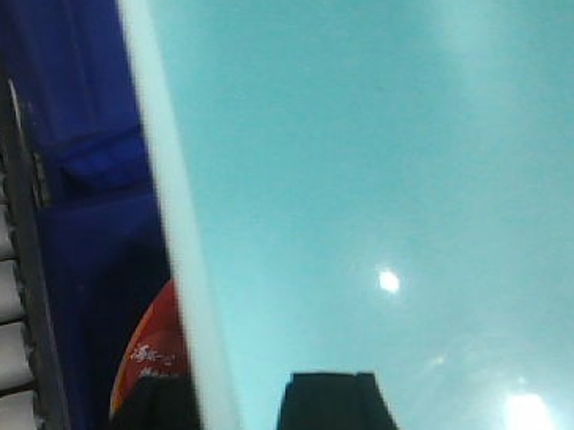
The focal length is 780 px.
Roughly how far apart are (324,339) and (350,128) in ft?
0.19

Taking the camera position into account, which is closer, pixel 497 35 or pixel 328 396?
pixel 328 396

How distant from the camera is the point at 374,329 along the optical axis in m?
0.20

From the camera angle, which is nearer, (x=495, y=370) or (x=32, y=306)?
(x=495, y=370)

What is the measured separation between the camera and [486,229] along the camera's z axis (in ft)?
0.69

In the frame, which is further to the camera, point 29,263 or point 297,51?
point 29,263

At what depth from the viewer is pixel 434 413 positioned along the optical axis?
0.20 m

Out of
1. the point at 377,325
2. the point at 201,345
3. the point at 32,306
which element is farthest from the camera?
the point at 32,306

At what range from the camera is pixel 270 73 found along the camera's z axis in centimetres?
22.3

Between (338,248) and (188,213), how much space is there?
0.351 ft

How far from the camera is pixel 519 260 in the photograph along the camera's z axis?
0.21m

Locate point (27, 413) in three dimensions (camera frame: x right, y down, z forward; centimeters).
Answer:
(-12.9, 9.9, 38.3)

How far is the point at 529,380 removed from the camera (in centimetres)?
20.6

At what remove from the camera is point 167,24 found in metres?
0.23

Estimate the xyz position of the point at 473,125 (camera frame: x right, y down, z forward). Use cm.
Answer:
(5.1, -2.5, 21.8)

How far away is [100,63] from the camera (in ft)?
1.33

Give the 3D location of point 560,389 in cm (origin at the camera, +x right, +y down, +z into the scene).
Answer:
(7.0, 4.5, 20.7)

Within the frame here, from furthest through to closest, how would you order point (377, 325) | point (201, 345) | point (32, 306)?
1. point (32, 306)
2. point (377, 325)
3. point (201, 345)

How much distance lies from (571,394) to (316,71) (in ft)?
0.36

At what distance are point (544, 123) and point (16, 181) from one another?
1.074 feet

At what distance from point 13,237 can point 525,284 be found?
311 mm

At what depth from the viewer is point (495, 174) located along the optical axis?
0.21 metres

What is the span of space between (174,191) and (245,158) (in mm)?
113
